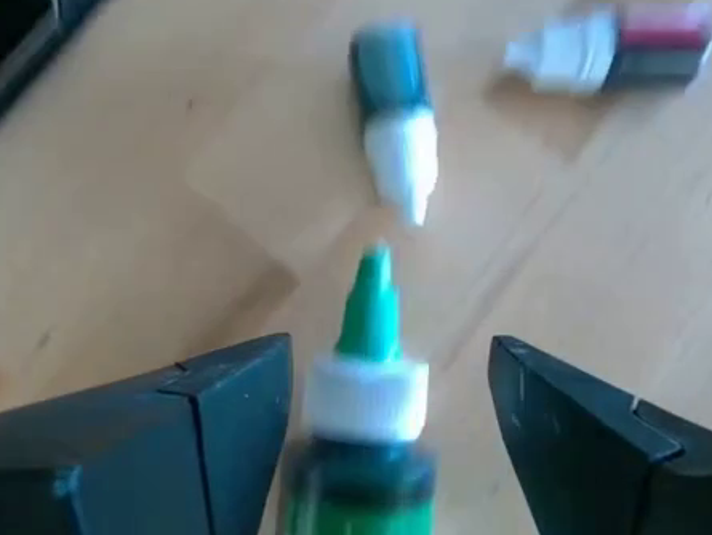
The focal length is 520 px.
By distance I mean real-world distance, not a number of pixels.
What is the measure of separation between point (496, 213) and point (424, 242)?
0.021 meters

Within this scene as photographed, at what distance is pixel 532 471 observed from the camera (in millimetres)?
87

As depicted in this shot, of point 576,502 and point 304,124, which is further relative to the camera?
point 304,124

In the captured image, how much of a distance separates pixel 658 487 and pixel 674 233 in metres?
0.101

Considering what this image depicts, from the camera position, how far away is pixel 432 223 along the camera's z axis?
0.138 metres

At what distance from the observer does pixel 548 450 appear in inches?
3.20

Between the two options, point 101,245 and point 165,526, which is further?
point 101,245

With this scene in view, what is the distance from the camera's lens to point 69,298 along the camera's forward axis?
0.444 ft

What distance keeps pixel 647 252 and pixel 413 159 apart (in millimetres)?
68

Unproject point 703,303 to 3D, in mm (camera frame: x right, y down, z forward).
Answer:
(91, 9, 136)

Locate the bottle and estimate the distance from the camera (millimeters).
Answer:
(370, 410), 109 millimeters

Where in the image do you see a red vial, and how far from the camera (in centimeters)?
[644, 50], 12.6 centimeters

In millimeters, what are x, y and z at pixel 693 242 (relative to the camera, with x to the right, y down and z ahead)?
(89, -7, 138)

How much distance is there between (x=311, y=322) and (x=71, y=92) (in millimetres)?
92

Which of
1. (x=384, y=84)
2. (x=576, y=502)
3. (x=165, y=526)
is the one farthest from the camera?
(x=384, y=84)

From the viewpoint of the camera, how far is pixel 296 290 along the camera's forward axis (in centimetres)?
13.6

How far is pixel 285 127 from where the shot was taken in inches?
5.51

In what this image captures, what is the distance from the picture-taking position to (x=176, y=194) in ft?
0.453

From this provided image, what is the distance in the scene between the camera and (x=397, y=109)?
124 mm
